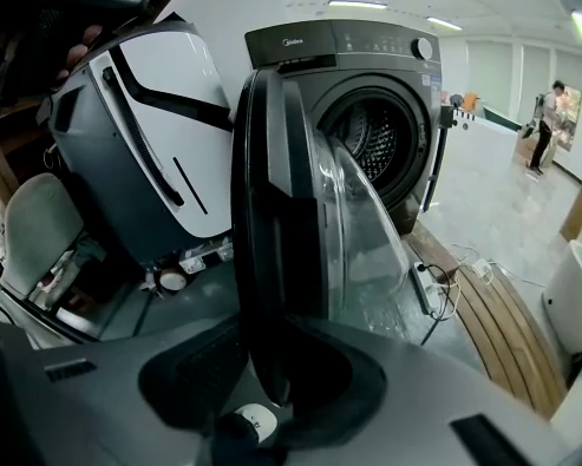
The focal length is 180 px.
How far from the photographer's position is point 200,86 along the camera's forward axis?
1.405ft

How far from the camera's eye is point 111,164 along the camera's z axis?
38.5cm

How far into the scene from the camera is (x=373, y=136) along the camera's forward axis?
1.810ft

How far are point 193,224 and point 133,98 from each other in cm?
48.4

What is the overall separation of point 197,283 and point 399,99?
3.620 ft

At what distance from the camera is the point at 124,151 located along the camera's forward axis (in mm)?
386

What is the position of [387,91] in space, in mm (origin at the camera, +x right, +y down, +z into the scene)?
(279, -384, 390)

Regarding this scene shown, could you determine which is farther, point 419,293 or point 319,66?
point 419,293

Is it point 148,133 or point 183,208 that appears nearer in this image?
point 148,133

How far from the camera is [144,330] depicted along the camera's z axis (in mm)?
636

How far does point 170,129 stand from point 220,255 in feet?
1.901

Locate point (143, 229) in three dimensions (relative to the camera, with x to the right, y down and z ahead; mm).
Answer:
(-570, -11, 556)

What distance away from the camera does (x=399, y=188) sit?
0.619 meters

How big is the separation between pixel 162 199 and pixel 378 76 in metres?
0.767

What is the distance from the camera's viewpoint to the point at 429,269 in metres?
0.669

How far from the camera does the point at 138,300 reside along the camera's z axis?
0.763 metres

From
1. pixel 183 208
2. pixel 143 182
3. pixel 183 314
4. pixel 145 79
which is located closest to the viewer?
pixel 145 79

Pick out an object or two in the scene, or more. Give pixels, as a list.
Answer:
- door (295,218)
